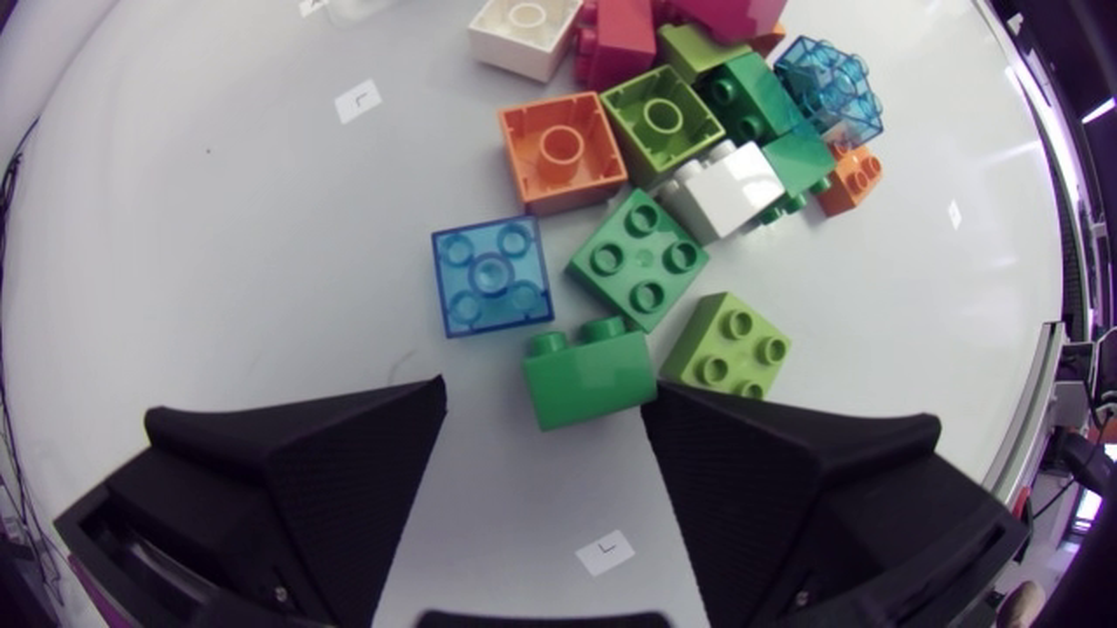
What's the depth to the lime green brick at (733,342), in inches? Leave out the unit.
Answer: 4.4
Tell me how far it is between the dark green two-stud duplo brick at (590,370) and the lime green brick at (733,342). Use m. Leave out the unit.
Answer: 0.049
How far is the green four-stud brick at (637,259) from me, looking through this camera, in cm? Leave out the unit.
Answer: 11.2
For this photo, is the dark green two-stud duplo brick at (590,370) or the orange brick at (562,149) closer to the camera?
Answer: dark green two-stud duplo brick
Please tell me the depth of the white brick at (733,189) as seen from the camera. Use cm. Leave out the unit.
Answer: 10.3
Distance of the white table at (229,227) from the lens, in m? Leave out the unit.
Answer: 0.127
